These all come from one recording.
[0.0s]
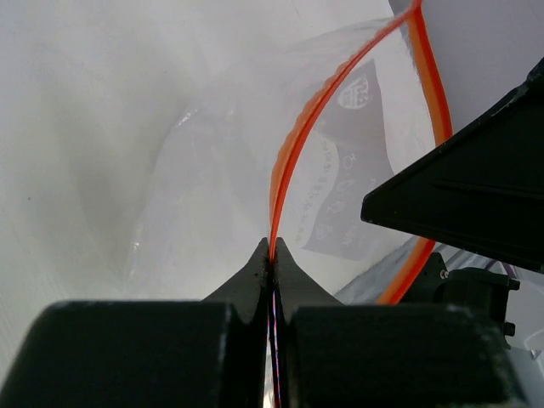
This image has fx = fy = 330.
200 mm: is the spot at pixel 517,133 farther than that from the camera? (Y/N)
N.
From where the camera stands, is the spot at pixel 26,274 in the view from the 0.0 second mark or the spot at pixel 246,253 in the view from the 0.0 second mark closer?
The spot at pixel 26,274 in the view from the 0.0 second mark.
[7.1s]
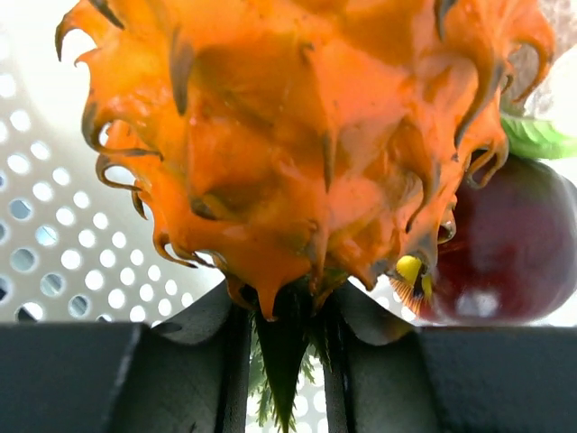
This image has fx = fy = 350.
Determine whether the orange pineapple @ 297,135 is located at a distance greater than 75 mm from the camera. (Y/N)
N.
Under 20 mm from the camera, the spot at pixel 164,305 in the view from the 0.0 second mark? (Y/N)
N.
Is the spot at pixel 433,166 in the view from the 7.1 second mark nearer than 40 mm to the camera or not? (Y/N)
N.
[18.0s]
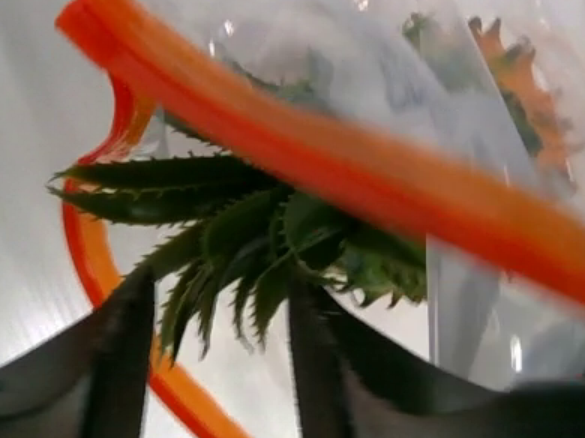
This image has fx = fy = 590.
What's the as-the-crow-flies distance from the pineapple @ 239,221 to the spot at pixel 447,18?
203 mm.
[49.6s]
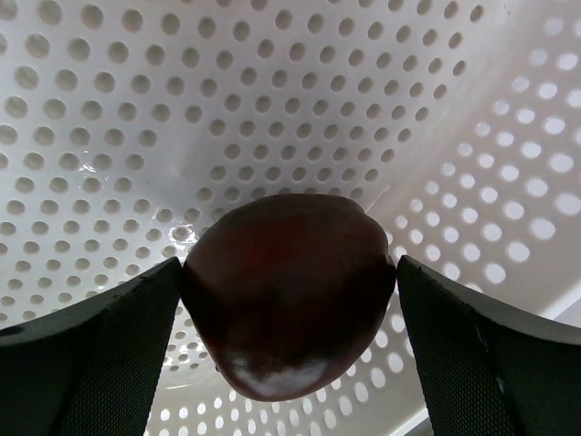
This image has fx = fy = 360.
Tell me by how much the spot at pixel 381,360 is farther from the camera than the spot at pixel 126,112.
29 mm.
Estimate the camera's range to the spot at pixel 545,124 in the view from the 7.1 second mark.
103 mm.
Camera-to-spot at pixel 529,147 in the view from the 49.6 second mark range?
137 mm.
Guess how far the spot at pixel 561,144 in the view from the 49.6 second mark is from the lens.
129 mm.
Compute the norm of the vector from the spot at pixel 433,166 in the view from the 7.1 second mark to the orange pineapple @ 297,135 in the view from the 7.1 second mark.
27 mm.
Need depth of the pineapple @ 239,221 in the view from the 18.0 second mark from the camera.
146 mm.
